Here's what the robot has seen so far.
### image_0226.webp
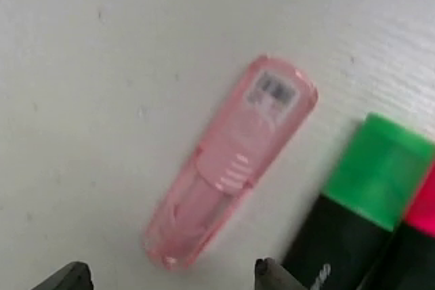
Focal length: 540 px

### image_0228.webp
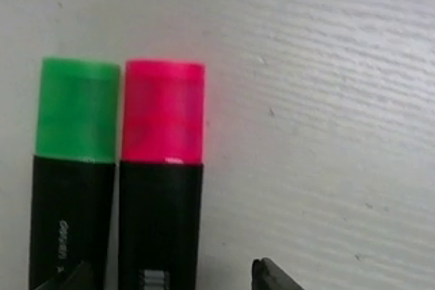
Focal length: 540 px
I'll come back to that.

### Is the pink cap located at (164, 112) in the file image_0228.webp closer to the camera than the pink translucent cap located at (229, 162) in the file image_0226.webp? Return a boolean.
true

